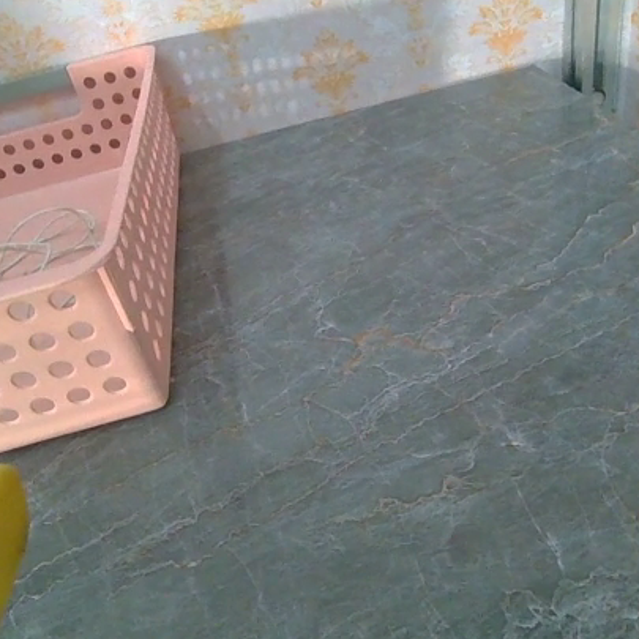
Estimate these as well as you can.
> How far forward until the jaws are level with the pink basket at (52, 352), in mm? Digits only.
120
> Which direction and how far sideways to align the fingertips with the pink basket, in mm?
104 to the left
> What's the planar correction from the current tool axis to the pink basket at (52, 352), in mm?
104 to the left / 55 down
